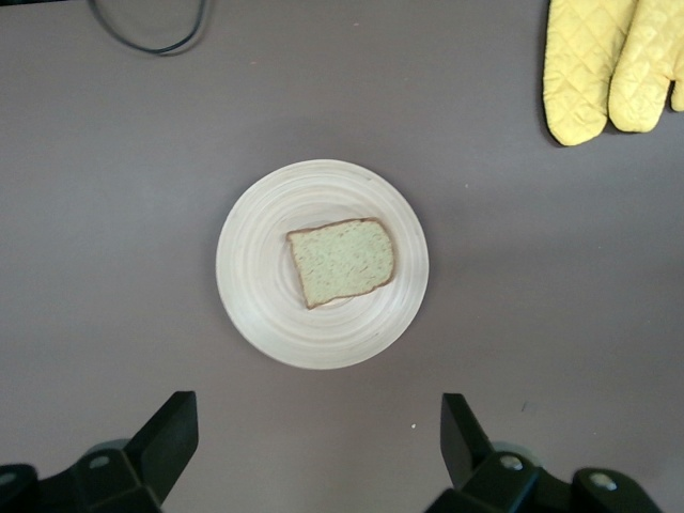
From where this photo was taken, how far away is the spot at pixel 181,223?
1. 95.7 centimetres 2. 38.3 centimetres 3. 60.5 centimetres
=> 3
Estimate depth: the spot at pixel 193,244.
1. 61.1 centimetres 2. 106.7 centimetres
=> 1
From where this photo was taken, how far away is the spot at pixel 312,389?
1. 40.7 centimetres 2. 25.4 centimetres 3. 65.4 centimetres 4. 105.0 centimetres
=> 3
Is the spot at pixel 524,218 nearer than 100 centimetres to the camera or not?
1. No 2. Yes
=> 2
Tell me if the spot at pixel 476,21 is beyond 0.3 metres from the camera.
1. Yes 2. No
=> 1
